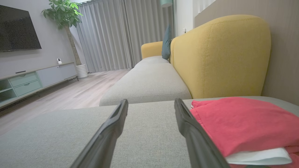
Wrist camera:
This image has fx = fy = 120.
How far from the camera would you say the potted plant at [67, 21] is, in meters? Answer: 2.763 meters
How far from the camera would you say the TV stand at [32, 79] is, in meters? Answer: 1.866 meters
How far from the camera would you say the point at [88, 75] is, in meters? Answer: 3.645 meters
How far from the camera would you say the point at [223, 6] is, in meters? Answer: 0.829 meters
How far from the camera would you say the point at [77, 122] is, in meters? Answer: 0.386 meters
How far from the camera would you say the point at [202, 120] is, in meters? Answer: 0.235 meters
